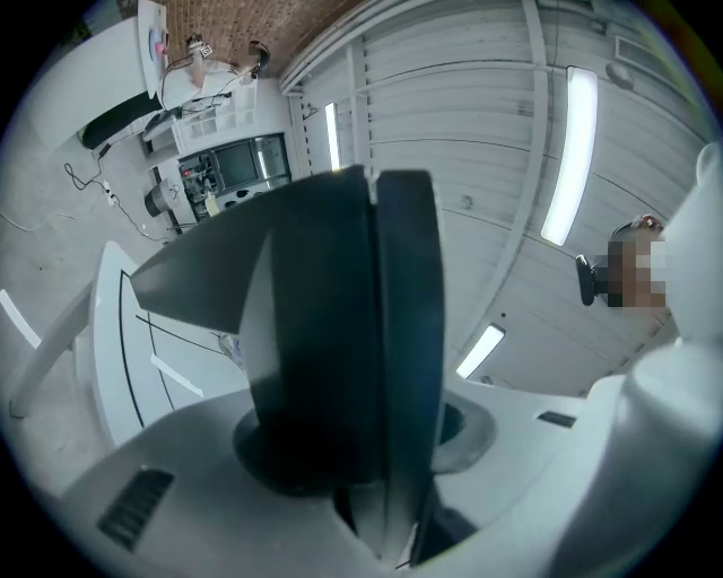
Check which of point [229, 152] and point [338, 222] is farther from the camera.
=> point [229, 152]
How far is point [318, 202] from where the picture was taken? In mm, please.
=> 91 mm
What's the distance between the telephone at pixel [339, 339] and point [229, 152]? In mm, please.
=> 4303 mm
